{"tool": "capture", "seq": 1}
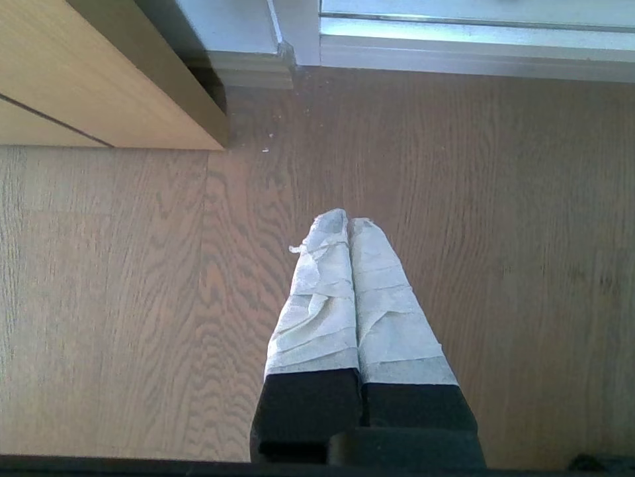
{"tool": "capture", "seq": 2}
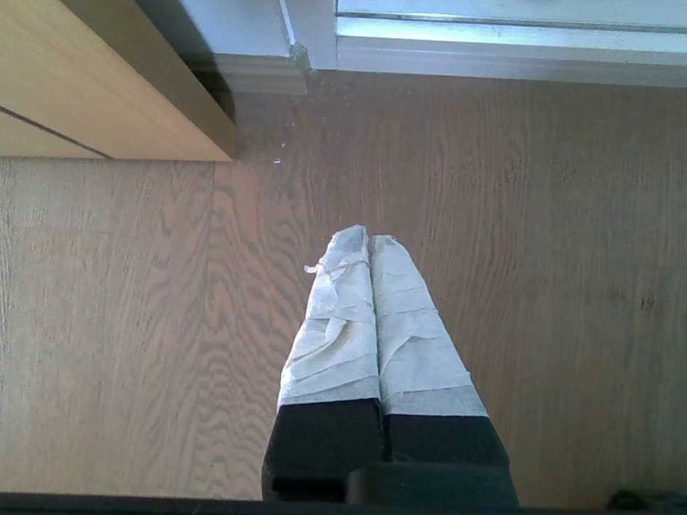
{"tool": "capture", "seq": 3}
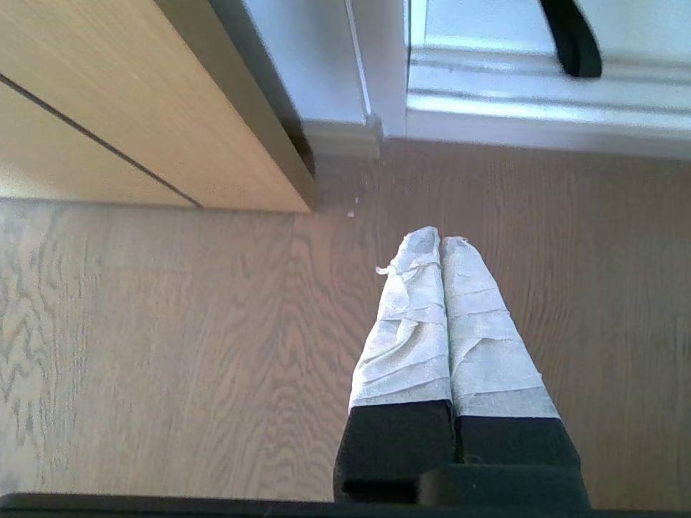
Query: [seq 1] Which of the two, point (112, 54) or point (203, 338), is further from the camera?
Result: point (203, 338)
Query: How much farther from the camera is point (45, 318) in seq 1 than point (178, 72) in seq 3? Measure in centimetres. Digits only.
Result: 27.5
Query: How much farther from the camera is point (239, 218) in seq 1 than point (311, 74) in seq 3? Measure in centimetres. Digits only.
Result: 7.8
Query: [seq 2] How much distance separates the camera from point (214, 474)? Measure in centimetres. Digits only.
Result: 58.6
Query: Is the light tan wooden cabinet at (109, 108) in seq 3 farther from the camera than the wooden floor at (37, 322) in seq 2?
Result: no
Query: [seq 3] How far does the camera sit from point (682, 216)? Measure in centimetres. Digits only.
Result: 60.7
